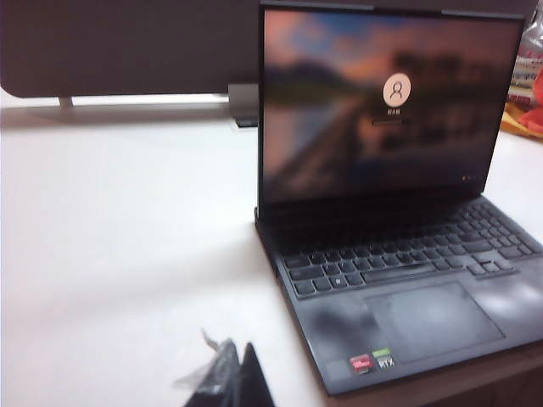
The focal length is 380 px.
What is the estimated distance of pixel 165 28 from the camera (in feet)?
2.359

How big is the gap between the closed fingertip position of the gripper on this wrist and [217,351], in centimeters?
28.8

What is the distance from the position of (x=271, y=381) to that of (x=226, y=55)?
64.4 cm

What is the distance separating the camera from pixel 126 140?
675 millimetres

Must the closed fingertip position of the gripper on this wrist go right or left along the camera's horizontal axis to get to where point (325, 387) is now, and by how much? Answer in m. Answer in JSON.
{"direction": "right", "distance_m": 0.048}

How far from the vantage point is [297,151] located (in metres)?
0.471

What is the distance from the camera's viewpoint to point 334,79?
446 mm

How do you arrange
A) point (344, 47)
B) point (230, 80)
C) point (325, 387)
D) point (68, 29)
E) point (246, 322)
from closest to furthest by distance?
point (325, 387)
point (246, 322)
point (344, 47)
point (68, 29)
point (230, 80)

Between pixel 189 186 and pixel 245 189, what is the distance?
8.4 centimetres

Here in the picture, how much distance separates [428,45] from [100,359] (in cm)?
48.5

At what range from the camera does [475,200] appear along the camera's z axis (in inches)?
23.00

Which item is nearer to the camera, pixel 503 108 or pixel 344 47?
pixel 344 47

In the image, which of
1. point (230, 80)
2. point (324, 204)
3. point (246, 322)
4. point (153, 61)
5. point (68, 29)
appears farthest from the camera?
point (230, 80)

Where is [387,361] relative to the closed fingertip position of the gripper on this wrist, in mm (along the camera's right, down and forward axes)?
(107, 103, 252)

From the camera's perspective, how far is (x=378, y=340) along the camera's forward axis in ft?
1.195

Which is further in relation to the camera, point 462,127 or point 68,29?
point 68,29

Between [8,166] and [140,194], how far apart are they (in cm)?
21.0

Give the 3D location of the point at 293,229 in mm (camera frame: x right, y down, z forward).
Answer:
(19, 31, 485)

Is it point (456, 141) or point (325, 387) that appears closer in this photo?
point (325, 387)

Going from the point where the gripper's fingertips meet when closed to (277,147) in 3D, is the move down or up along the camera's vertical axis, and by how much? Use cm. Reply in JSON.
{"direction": "up", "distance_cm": 10.7}

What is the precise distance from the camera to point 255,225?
0.516 meters

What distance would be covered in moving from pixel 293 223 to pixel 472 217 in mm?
258

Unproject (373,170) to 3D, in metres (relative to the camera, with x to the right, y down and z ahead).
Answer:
(0.127, -0.046, 0.517)

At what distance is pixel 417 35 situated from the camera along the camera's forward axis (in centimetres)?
45.3

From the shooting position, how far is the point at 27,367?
1.089 ft

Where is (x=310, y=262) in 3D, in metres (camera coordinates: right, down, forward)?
(0.036, 0.066, 0.440)

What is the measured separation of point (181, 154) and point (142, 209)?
16.2 cm
